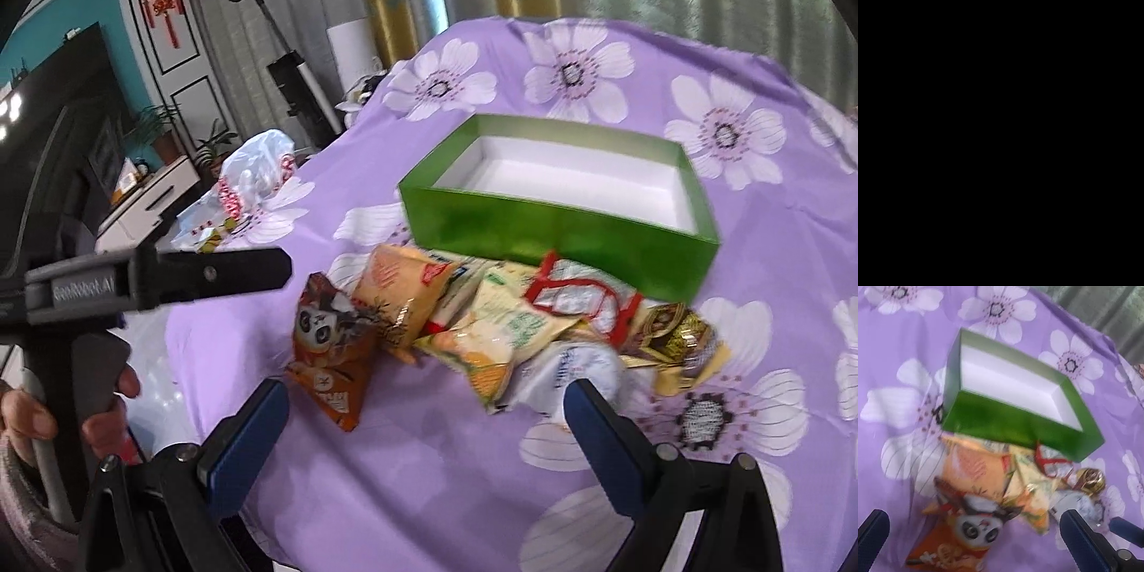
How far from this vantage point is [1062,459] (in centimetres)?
28.8

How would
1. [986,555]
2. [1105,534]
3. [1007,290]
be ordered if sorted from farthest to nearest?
[1007,290] → [1105,534] → [986,555]

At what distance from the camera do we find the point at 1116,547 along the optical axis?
0.285 metres

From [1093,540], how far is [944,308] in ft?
2.093

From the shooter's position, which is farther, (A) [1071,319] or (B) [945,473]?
(A) [1071,319]

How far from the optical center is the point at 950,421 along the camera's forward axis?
0.248m

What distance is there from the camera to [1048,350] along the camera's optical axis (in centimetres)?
61.5

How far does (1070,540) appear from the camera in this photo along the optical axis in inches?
3.60

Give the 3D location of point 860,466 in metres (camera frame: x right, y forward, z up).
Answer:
(-0.141, 0.170, -0.036)

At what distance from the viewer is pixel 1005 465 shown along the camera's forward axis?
0.212 metres

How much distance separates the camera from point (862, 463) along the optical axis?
17.3 cm

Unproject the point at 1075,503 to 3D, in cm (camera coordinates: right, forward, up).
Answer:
(9.5, 23.1, -8.9)

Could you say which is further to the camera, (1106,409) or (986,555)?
(1106,409)

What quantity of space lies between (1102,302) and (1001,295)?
2.424 feet

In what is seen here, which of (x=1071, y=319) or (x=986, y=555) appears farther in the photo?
(x=1071, y=319)

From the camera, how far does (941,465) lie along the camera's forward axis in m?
0.227

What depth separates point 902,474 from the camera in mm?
189

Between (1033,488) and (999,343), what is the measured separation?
0.281 metres

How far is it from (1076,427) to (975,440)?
233 mm

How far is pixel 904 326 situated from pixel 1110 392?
2.198 feet

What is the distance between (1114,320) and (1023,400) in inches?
40.91

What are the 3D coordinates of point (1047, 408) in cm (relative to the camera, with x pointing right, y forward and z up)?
(10.4, 44.7, 4.5)

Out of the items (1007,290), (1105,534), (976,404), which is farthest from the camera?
(1007,290)
